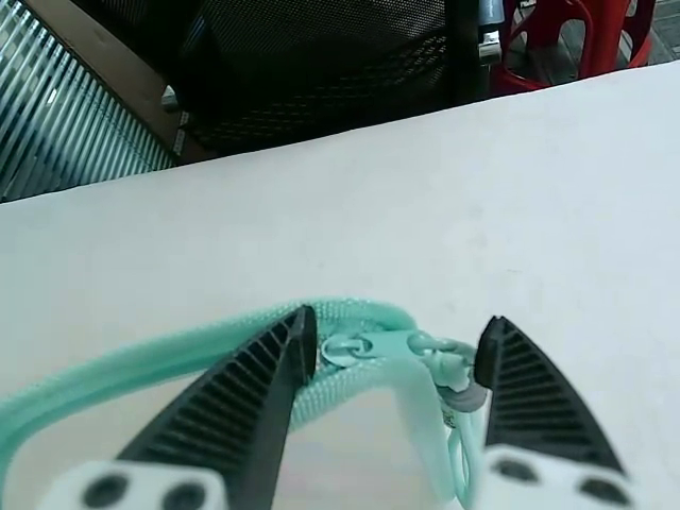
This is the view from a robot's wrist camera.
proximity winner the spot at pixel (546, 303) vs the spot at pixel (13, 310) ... the spot at pixel (546, 303)
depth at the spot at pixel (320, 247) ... 0.340 metres
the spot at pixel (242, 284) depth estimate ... 0.340 metres
